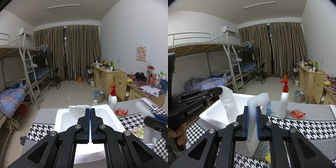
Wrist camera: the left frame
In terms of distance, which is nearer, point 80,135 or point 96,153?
point 80,135

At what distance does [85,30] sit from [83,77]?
238.7cm

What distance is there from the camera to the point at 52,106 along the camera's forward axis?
1.784m

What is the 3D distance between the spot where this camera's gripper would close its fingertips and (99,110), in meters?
0.137

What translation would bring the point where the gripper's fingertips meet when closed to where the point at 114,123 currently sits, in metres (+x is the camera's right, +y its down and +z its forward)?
(0.071, 0.062, 0.055)

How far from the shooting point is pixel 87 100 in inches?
81.29

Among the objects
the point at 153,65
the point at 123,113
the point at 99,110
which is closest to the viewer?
the point at 99,110

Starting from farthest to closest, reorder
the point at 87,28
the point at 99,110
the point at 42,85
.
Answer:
the point at 87,28
the point at 42,85
the point at 99,110

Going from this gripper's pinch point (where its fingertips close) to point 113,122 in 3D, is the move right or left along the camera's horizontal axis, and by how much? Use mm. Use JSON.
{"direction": "right", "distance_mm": 70}

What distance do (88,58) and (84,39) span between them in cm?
95.4

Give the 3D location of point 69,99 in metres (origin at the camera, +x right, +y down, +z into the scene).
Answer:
(-0.388, 0.416, 2.119)

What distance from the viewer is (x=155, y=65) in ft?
3.022

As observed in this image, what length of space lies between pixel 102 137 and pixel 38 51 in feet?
10.153

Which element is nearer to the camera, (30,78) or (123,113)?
(123,113)

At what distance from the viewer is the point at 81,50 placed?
351.8 cm

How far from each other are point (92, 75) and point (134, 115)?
2.863 meters

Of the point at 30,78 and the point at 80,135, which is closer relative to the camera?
the point at 80,135

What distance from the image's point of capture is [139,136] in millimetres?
236

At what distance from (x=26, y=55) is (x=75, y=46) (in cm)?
221.7

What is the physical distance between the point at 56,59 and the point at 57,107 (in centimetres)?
253.7

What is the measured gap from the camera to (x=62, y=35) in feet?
10.448

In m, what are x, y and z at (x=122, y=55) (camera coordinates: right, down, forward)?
(1.061, -0.826, 1.938)

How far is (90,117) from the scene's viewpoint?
101 millimetres

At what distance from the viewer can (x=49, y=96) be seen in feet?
7.517

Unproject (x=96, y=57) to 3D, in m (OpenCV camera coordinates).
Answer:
(0.577, -1.295, 3.708)

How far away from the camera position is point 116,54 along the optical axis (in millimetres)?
2241

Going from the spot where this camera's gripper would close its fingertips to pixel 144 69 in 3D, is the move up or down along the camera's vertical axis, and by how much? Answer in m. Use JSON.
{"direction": "up", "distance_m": 0.351}
